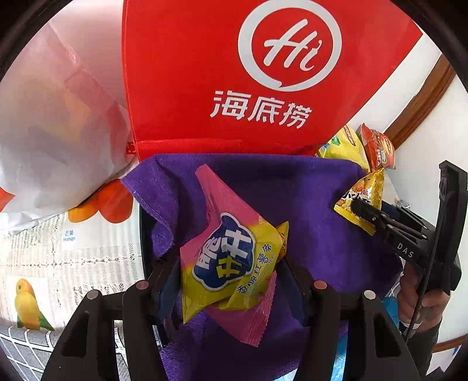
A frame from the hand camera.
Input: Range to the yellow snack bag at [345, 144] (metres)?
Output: about 0.251 m
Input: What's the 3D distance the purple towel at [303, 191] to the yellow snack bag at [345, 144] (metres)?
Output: about 0.138 m
